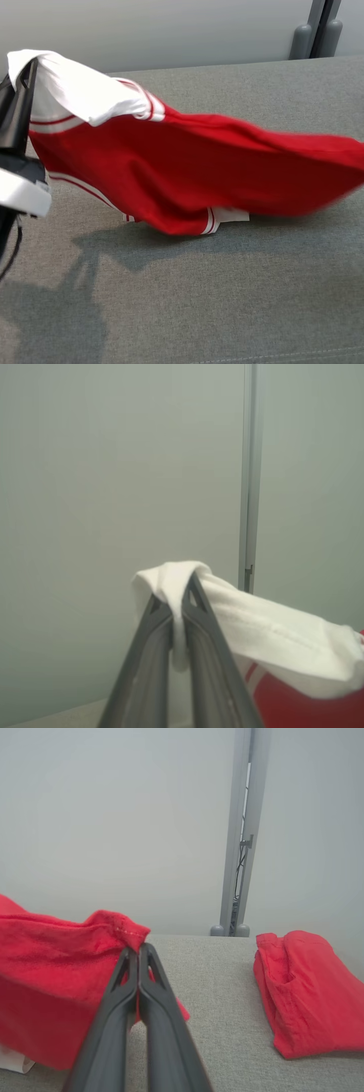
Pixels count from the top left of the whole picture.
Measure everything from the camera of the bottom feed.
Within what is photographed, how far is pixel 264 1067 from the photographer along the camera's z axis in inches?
9.85

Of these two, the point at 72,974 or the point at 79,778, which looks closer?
the point at 72,974

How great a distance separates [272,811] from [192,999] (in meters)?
0.519

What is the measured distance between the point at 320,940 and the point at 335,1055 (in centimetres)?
14.0

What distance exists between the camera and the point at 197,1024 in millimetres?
287

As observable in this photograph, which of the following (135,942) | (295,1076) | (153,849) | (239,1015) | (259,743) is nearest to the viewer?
(135,942)

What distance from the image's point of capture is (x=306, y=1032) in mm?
257

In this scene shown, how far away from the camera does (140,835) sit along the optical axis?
680 mm

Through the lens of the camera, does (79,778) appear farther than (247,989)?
Yes

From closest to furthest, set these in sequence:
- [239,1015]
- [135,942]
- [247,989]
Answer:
1. [135,942]
2. [239,1015]
3. [247,989]

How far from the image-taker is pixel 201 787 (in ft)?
2.076

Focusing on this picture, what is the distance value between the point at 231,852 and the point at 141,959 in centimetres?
65.0

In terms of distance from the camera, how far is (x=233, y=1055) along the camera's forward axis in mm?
258

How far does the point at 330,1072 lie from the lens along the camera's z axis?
0.826ft

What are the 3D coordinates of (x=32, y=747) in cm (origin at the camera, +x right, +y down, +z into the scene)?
(-37.2, -40.9, 59.1)

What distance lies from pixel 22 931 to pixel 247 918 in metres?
0.733

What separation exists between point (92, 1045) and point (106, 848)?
0.700 metres

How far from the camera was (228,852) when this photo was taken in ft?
2.295

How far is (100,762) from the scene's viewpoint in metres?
0.608

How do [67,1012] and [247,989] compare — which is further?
[247,989]

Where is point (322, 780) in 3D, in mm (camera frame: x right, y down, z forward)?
(305, -283, 626)

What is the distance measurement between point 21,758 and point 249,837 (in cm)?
61.6

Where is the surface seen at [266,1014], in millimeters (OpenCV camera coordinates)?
(100, 126, 311)
